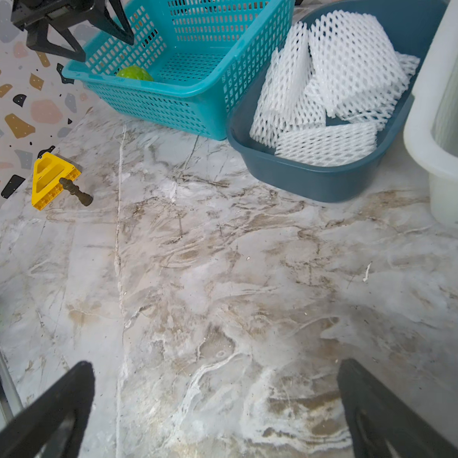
How far must the fingertips go to be at the blue tub near <312, 178> (cm)? Reply in plain English.
It measures 18.5 centimetres.
